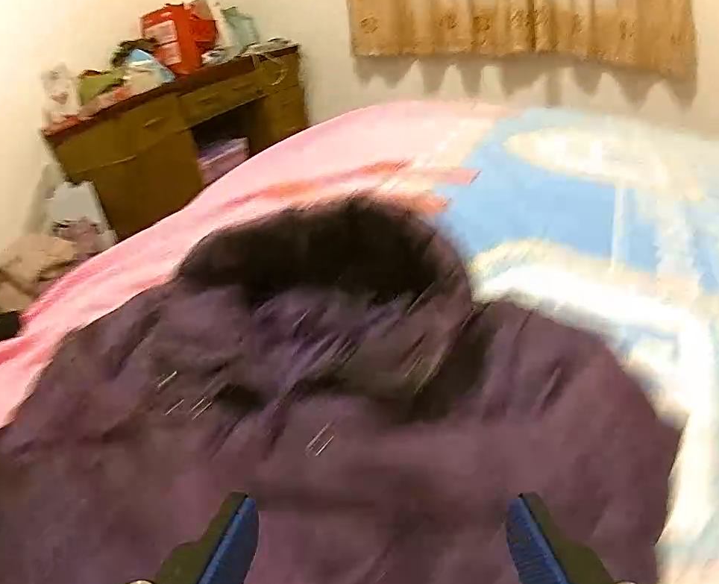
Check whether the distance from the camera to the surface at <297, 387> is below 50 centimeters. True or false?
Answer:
true
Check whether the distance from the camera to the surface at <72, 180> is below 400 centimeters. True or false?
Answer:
true
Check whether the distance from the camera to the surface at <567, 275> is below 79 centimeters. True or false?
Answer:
true
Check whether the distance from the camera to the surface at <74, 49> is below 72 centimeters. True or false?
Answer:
false
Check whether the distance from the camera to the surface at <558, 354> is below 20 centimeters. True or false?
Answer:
false
